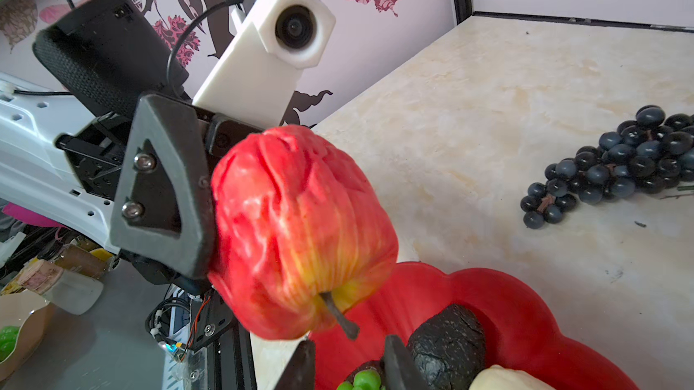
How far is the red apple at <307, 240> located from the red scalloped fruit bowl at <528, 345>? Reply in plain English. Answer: That's roughly 22.9 cm.
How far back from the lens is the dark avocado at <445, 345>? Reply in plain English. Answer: Estimated at 21.4 cm.
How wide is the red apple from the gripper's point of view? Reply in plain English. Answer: Somewhere near 6.0 cm.
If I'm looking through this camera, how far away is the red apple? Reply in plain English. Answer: About 7.3 cm from the camera.
